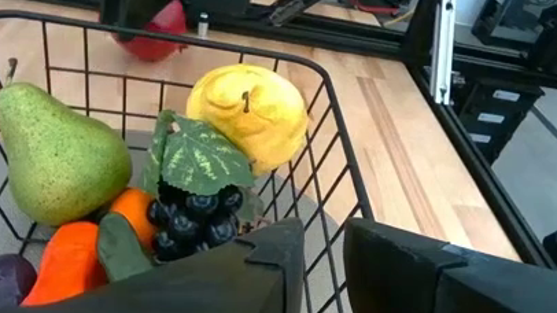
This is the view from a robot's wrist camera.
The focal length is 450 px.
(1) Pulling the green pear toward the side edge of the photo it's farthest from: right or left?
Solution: Right
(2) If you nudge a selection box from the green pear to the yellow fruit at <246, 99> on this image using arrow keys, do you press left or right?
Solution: Right
